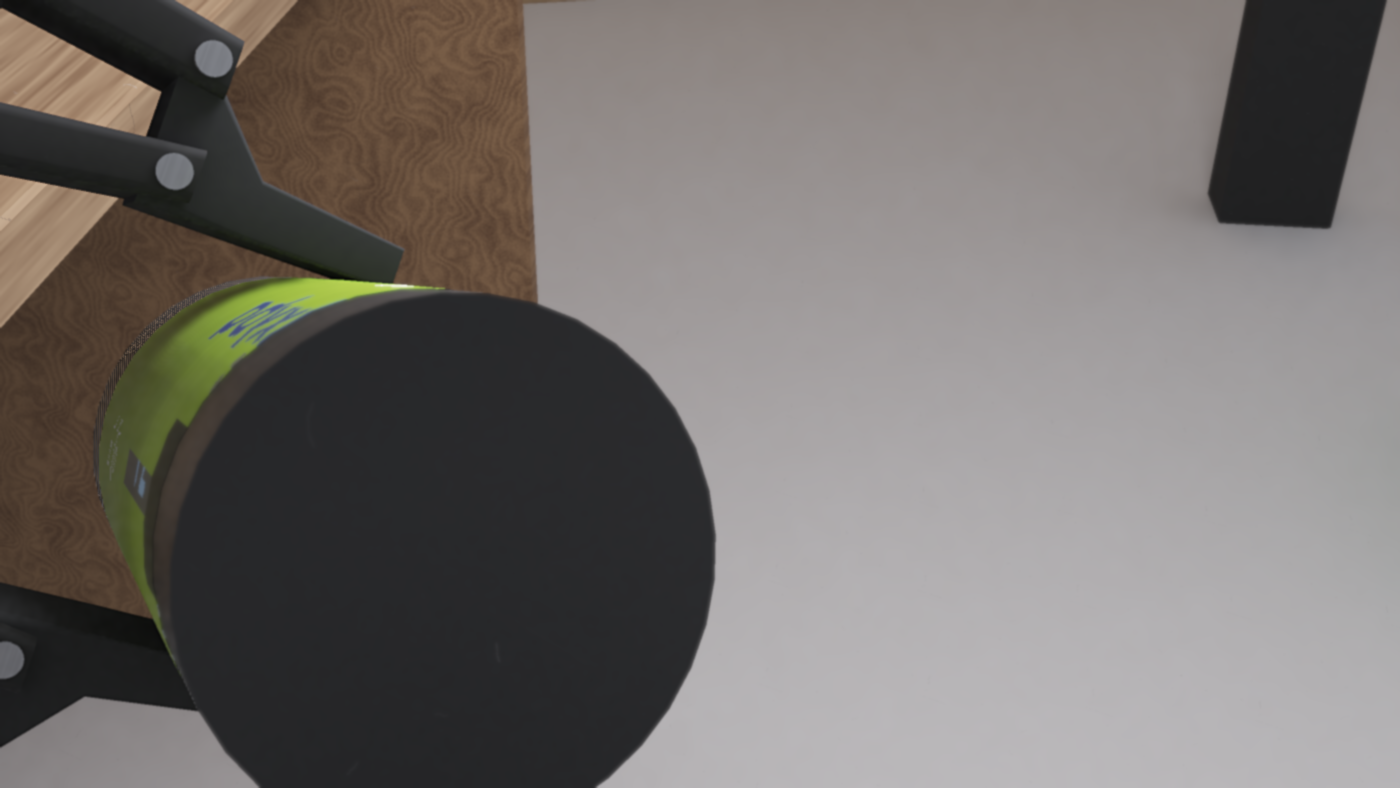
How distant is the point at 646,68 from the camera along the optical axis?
295.7 centimetres

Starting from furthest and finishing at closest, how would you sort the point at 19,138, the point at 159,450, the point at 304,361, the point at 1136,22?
1. the point at 1136,22
2. the point at 19,138
3. the point at 159,450
4. the point at 304,361

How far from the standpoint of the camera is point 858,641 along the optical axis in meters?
1.65

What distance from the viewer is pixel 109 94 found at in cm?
56.6

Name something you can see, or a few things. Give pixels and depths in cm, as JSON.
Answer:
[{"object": "bottle", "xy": [407, 532], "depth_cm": 15.3}]

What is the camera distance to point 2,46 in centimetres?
60.3

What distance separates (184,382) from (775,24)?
307.1cm

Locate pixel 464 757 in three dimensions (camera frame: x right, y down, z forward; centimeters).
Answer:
(-2.3, 3.5, 15.7)

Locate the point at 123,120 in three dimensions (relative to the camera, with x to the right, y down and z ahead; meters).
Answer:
(-0.199, -0.094, 0.561)

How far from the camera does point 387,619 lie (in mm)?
153

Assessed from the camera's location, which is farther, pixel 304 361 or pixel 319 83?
pixel 319 83

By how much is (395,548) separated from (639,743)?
0.03 m

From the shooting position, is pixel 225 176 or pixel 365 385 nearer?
pixel 365 385

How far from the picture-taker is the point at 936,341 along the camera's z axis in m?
2.15

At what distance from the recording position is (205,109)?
0.679ft

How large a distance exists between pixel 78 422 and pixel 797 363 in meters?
0.96

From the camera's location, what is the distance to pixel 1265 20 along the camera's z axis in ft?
7.47
